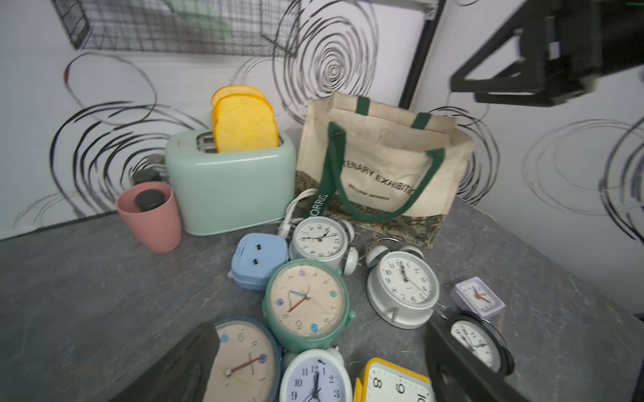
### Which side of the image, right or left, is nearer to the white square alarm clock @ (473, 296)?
right

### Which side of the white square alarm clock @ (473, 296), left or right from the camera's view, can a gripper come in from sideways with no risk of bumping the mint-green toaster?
right

